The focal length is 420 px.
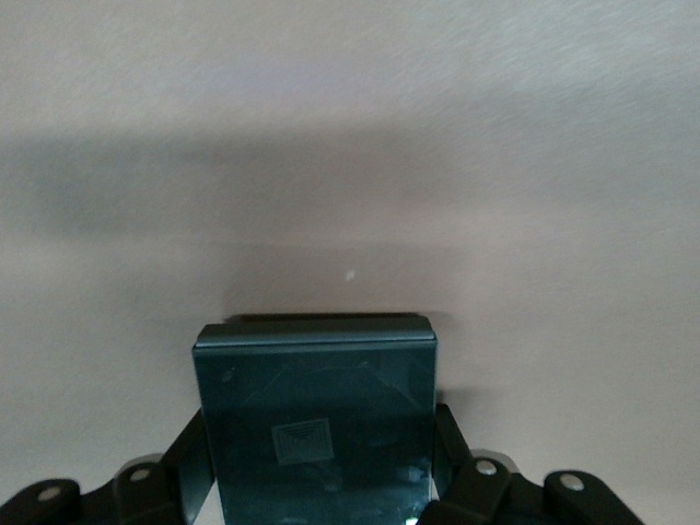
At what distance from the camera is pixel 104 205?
0.128 meters

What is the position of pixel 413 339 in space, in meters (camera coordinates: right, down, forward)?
(0.017, 0.021, 0.119)

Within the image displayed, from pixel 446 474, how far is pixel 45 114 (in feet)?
0.507

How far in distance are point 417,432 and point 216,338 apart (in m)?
0.066

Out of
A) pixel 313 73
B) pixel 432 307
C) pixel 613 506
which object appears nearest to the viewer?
pixel 613 506

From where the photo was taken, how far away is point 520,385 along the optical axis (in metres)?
0.143

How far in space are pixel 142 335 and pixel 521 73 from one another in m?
0.141

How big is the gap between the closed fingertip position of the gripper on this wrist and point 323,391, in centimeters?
4.8

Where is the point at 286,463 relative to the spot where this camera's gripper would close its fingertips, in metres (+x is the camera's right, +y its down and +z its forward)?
(-0.010, 0.002, -0.034)

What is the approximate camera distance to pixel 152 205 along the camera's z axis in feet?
0.417

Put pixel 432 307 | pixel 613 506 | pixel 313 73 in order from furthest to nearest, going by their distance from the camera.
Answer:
pixel 432 307 > pixel 313 73 > pixel 613 506

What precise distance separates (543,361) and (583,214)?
50 mm

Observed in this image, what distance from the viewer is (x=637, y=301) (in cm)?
13.1

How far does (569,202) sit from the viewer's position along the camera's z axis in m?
0.122

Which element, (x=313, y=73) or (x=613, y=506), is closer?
(x=613, y=506)

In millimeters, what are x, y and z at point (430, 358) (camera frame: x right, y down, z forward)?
(22, 27, 120)

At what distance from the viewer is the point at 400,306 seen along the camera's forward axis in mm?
135

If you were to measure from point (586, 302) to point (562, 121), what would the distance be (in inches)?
2.21

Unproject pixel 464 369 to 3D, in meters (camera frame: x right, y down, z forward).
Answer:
(0.037, 0.035, 0.141)

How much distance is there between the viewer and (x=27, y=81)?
117 millimetres

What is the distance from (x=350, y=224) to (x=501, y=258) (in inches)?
1.85

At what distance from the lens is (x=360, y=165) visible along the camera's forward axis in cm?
12.1

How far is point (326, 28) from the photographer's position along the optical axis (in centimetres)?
11.0

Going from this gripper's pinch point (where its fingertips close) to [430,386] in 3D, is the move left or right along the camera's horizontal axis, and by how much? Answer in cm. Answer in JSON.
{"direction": "right", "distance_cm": 3.3}

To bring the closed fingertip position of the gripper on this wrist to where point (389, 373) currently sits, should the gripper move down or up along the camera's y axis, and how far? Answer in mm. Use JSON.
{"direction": "up", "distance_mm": 29}

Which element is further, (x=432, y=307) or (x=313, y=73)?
(x=432, y=307)
